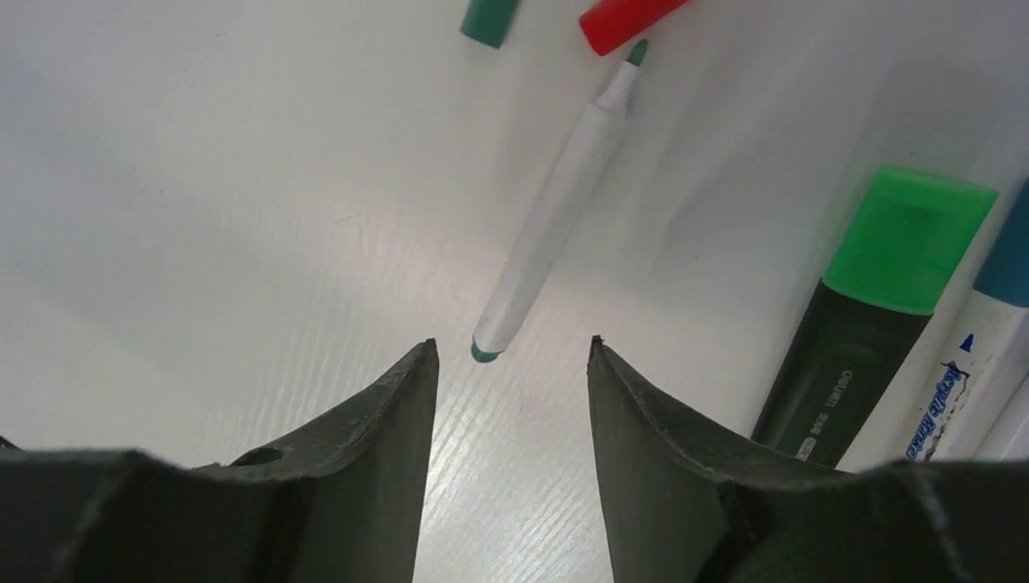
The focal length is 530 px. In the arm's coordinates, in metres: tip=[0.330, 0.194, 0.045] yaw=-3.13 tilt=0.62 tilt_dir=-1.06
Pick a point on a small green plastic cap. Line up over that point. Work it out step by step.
Small green plastic cap: pixel (924, 211)
Spot straight below the gripper: (544, 310)
Offset right in the image ≈ 0.096 m
Offset up in the image ≈ 0.044 m
Image right, in the arm's axes = (cos(yaw), sin(yaw)) = (cos(-3.13), sin(-3.13)) = (-1.000, -0.012)
Image up, in the arm's axes = (-sin(yaw), cos(yaw)) = (0.012, -1.000)
Move = offset right * image right + offset up * image up = 0.096 * (-1.000, -0.012) + 0.044 * (0.012, -1.000) = (-0.095, -0.045) m
New position = tip + move = (0.330, 0.194) + (-0.095, -0.045) = (0.235, 0.149) m
Length of the move = sqrt((-0.095)^2 + (-0.045)^2) = 0.105 m
Lined up already (within 0.02 m)? 0.105 >= 0.02, so no
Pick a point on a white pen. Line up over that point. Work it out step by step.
White pen: pixel (595, 139)
Spot straight below the gripper: (544, 310)
Offset right in the image ≈ 0.016 m
Offset up in the image ≈ 0.057 m
Image right, in the arm's axes = (cos(yaw), sin(yaw)) = (cos(-3.13), sin(-3.13)) = (-1.000, -0.012)
Image up, in the arm's axes = (-sin(yaw), cos(yaw)) = (0.012, -1.000)
Move = offset right * image right + offset up * image up = 0.016 * (-1.000, -0.012) + 0.057 * (0.012, -1.000) = (-0.015, -0.057) m
New position = tip + move = (0.330, 0.194) + (-0.015, -0.057) = (0.315, 0.137) m
Length of the move = sqrt((-0.015)^2 + (-0.057)^2) = 0.059 m
Lined up already (within 0.02 m)? 0.059 >= 0.02, so no
